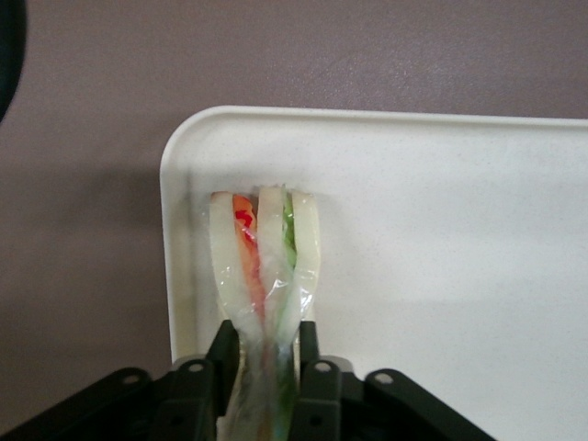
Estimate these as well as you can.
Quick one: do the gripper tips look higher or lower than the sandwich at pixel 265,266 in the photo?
lower

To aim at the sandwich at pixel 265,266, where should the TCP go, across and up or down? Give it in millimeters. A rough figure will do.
left 1 and up 37

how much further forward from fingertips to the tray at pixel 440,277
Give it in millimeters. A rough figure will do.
38

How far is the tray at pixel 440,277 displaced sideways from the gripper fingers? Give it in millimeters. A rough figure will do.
right 93

